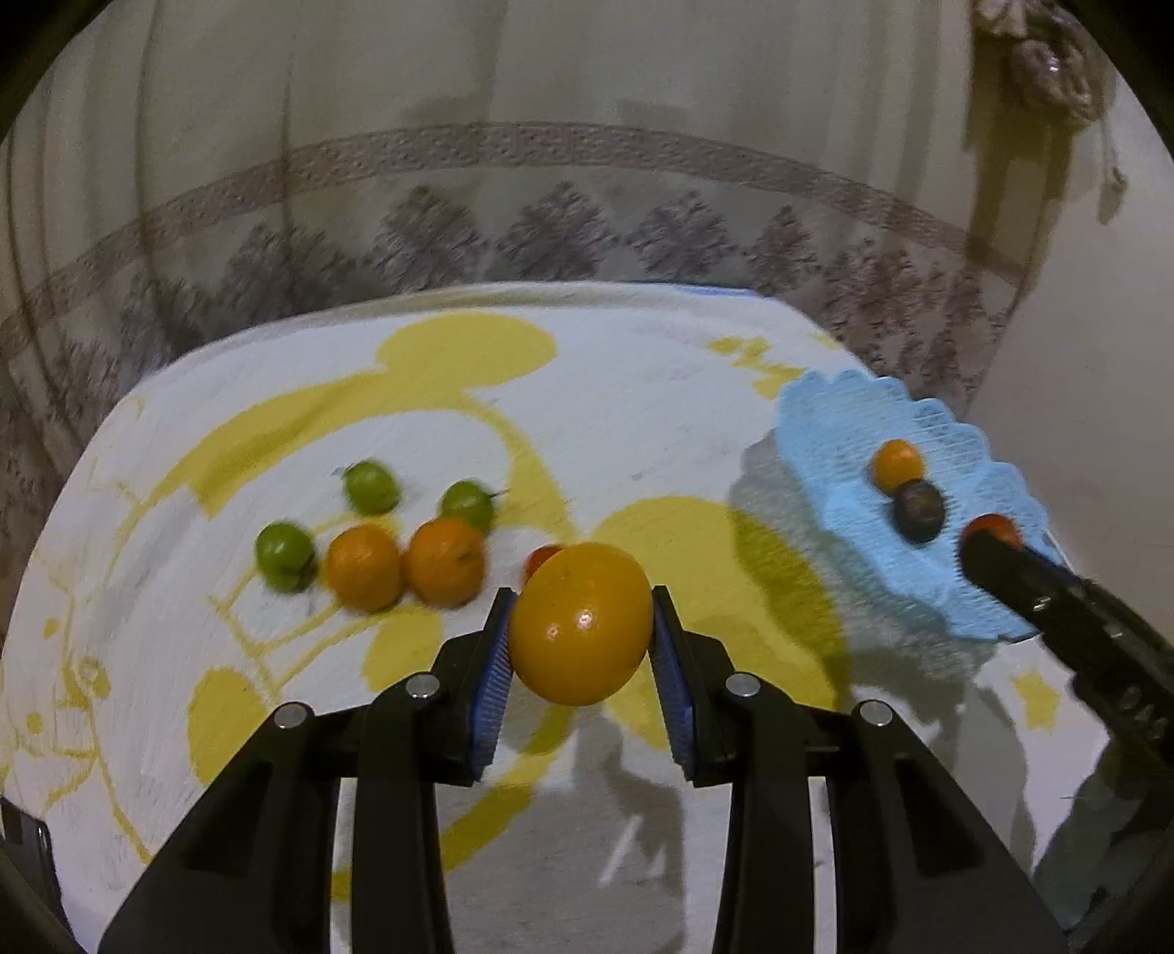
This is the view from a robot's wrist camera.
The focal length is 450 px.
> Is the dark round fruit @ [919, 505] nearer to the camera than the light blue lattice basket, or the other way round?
dark round fruit
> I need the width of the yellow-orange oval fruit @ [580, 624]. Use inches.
1.3
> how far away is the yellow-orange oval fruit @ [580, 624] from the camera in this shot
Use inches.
3.8
